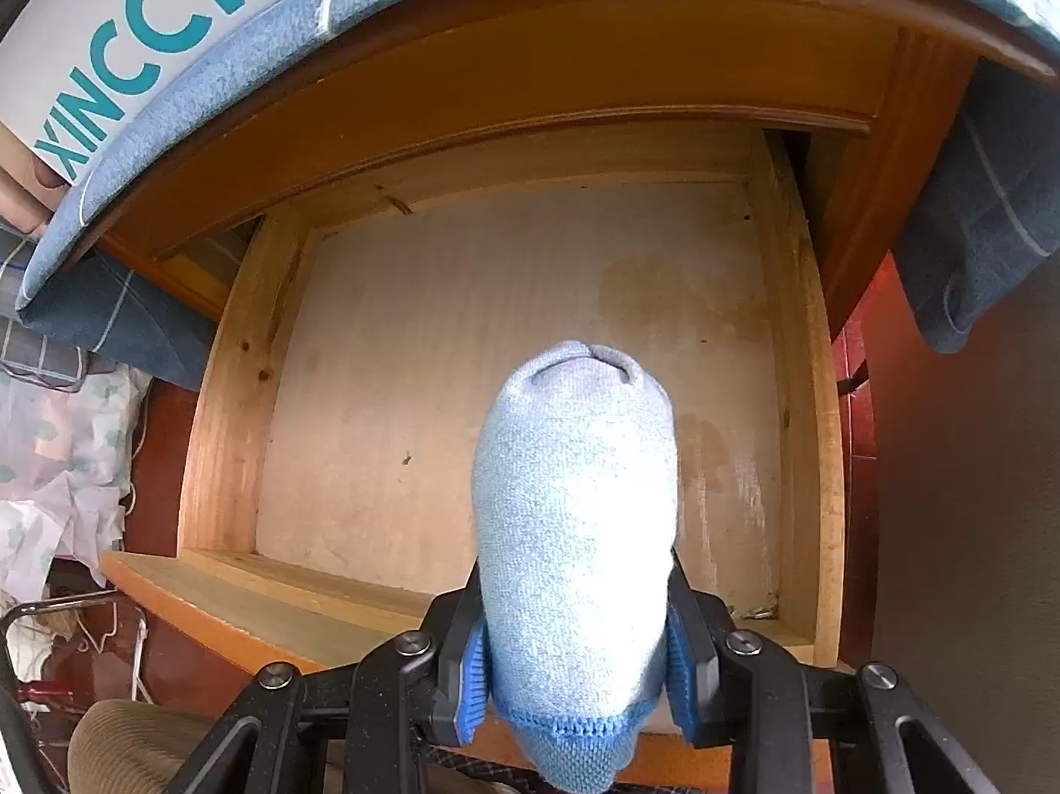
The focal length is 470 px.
Q: What distance separates the light blue sock from the camera in inches?
A: That's 3.3 in.
Q: What distance separates the open wooden drawer from the camera in inches?
A: That's 10.1 in.
Q: Wider than 3 in? I mean the light blue sock. Yes or no?
A: no
Q: How far from the light blue sock at (576, 528) is the open wooden drawer at (230, 407) in inches?
A: Best guess: 11.8 in.
